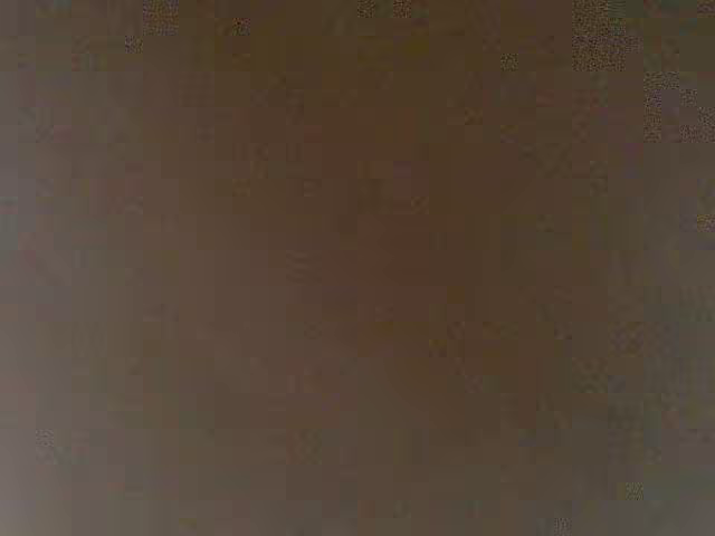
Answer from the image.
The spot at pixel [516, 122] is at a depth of 3 centimetres.
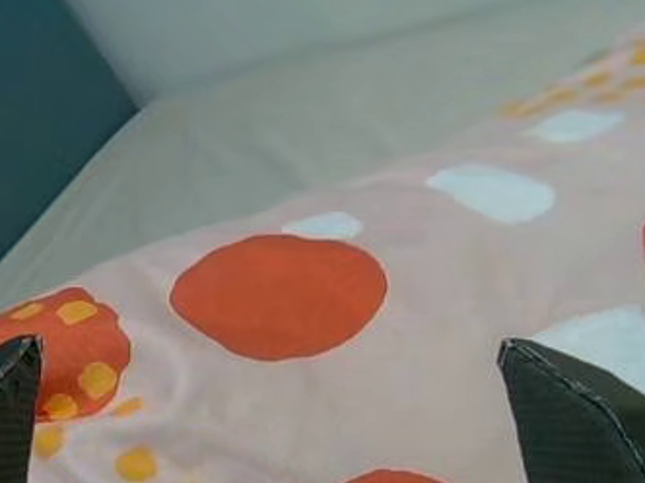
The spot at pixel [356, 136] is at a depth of 93 centimetres.
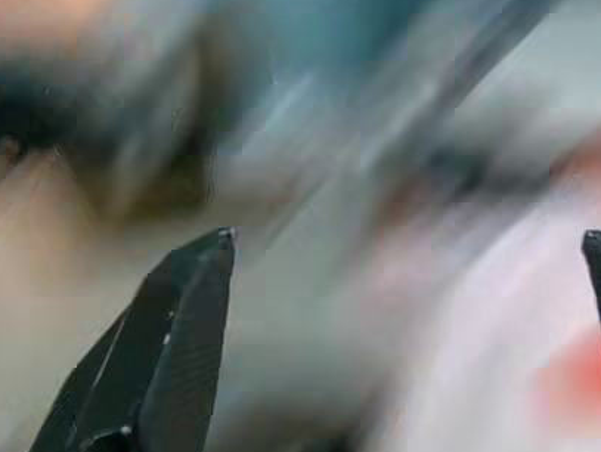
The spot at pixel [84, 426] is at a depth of 7 centimetres.
